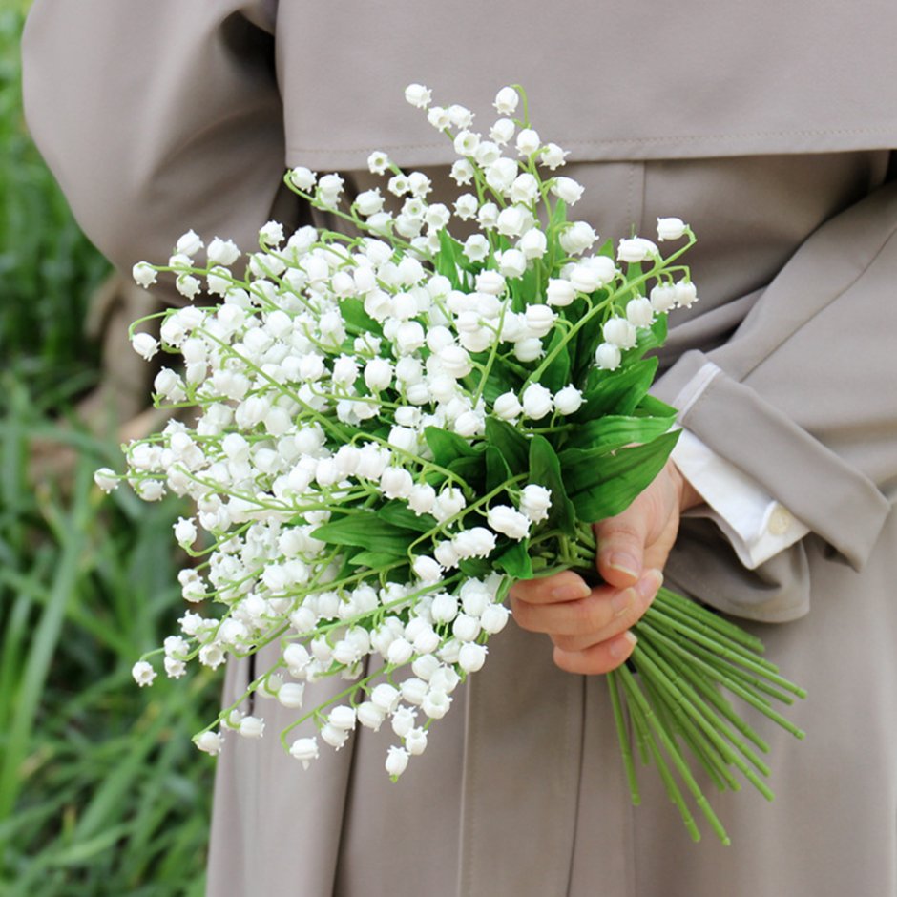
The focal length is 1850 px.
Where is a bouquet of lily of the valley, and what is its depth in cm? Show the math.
Pixel: (428, 451)
Endpoints: (291, 171), (698, 835)
Span in pixels = √((698 - 291)² + (835 - 171)²) = 779 px
Real span ≈ 33.2 cm
Distance from the camera = focal length × real span / span in pixels = 1850 × 33.2 / 779 = 78.8 cm
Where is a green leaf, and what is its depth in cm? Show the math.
Pixel: (612, 475)
Endpoints: (570, 494), (680, 431)
Span in pixels = √((680 - 570)² + (494 - 431)²) = 127 px
Real span ≈ 5.5 cm
Distance from the camera = focal length × real span / span in pixels = 1850 × 5.5 / 127 = 80.1 cm
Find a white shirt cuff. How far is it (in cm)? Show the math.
Pixel: (736, 504)
Endpoints: (677, 443), (782, 550)
Span in pixels = √((782 - 677)² + (550 - 443)²) = 150 px
Real span ≈ 7.5 cm
Distance from the camera = focal length × real span / span in pixels = 1850 × 7.5 / 150 = 92.5 cm
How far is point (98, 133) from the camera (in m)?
0.982
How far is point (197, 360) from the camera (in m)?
0.794
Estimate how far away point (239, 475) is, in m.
0.786
